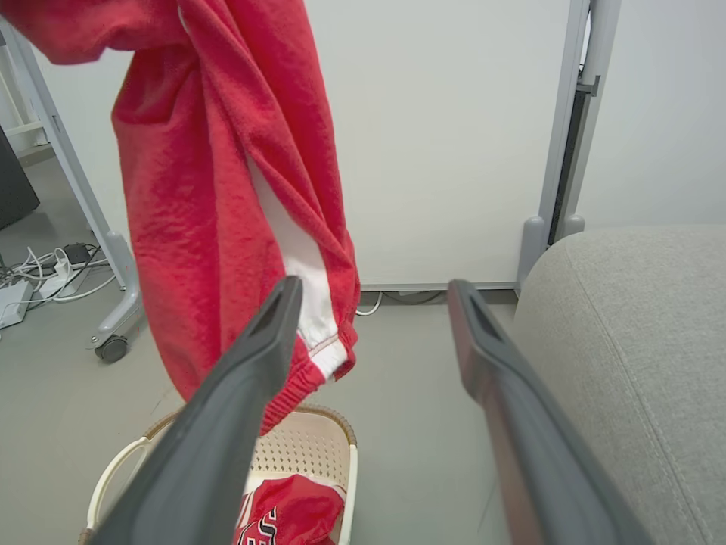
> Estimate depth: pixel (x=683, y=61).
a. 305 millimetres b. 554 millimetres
b.
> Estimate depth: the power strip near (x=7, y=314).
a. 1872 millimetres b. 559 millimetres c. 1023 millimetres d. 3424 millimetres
c.
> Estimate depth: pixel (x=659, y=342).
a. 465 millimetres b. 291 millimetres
b.
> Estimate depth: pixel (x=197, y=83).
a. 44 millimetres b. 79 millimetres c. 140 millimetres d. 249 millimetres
c.
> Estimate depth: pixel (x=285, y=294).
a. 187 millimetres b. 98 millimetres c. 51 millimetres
b.
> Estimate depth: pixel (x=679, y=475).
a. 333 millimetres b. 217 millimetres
b.
